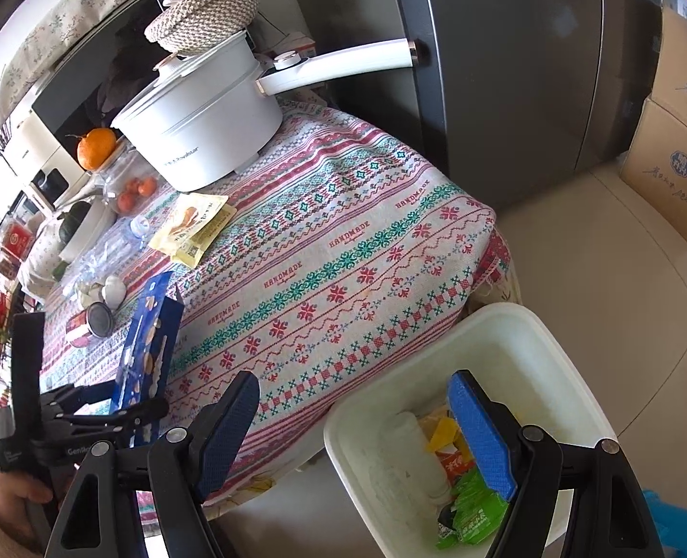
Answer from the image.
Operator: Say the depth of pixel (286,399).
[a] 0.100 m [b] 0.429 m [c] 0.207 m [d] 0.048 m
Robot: c
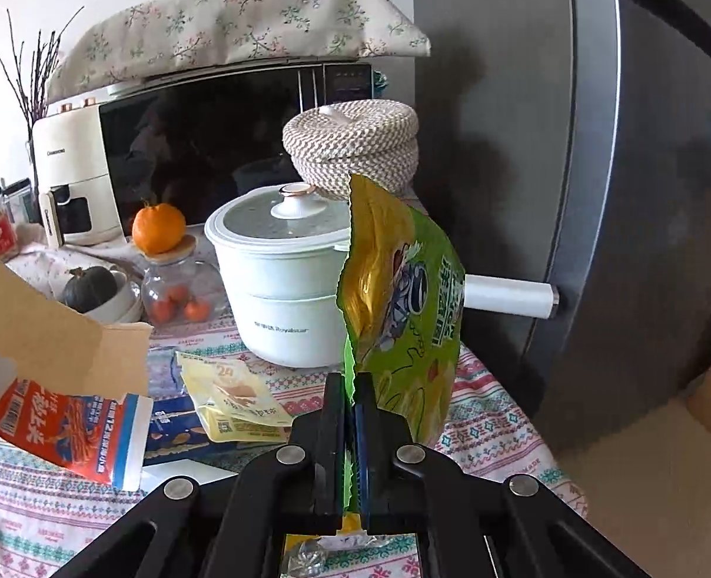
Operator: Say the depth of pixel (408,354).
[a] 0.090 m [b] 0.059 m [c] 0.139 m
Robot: c
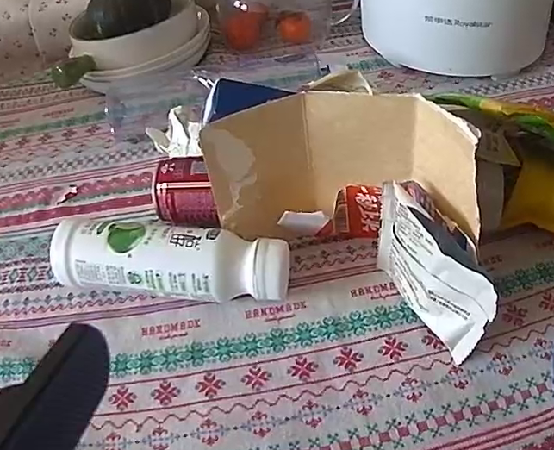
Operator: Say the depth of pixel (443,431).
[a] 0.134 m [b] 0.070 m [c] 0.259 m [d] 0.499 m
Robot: c
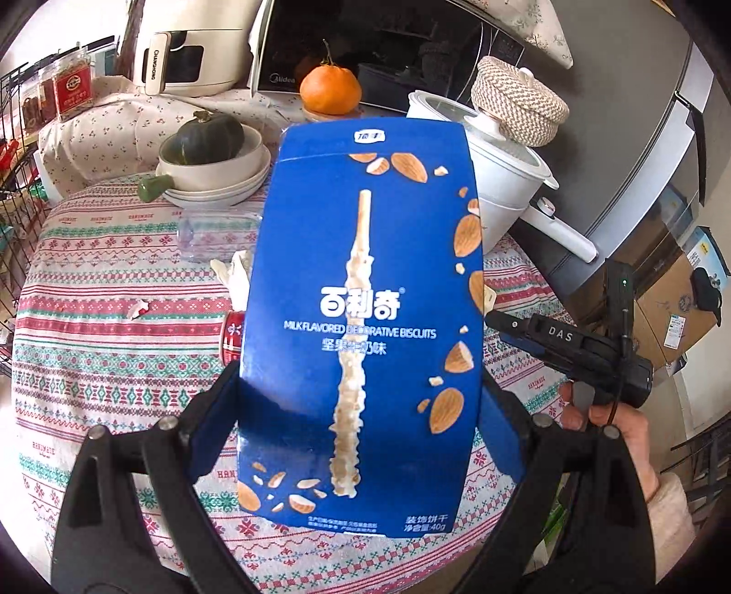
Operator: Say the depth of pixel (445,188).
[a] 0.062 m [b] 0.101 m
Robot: b
